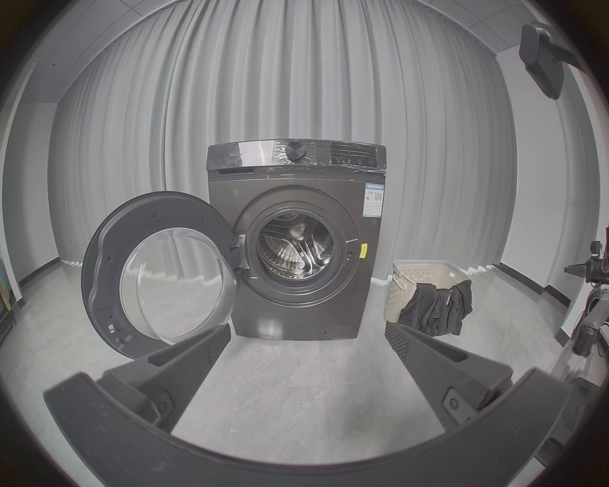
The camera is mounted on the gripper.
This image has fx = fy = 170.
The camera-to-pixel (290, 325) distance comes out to 680 millimetres.
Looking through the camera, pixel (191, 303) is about 928 millimetres away.
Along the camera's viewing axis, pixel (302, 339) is 713 millimetres out.
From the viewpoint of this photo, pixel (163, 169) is 872 millimetres away.
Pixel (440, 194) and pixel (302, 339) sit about 1378 millimetres from each other.
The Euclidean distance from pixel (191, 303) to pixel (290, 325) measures 732 millimetres.
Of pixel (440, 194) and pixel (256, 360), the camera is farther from pixel (440, 194).
